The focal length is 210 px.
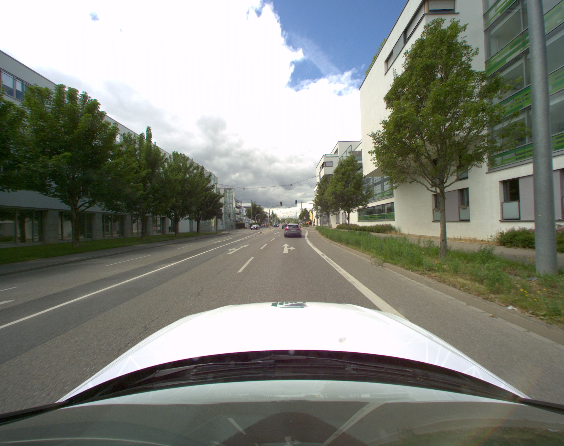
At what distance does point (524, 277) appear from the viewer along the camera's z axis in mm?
5241

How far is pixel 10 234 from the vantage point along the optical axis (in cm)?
2009

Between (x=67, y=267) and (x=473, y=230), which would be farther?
(x=473, y=230)

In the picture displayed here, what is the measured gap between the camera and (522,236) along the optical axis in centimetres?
967

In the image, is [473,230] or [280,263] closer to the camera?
[280,263]

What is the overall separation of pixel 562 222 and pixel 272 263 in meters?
13.0

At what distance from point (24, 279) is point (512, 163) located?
2221cm

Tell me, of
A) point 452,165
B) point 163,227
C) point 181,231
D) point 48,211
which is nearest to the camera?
point 452,165

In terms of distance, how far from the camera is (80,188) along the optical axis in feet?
52.4

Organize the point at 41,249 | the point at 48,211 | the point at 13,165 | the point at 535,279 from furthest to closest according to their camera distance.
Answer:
the point at 48,211 > the point at 41,249 > the point at 13,165 > the point at 535,279

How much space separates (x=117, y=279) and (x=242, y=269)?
368cm

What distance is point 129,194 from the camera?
17684 millimetres

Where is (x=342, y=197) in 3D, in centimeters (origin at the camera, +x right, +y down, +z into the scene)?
(477, -201, 1783)

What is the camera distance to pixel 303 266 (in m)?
7.44

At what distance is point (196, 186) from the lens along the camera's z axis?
30163mm

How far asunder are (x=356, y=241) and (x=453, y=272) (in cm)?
635

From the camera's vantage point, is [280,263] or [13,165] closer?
[280,263]

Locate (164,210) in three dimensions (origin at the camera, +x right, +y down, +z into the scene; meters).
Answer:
(-13.71, -1.32, 23.84)

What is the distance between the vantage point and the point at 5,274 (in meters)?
8.44

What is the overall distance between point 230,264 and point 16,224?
22.7 metres

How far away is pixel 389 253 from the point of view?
7.58 m

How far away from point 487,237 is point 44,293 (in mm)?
19881

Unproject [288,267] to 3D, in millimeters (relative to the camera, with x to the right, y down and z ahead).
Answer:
(75, 1545, 7240)
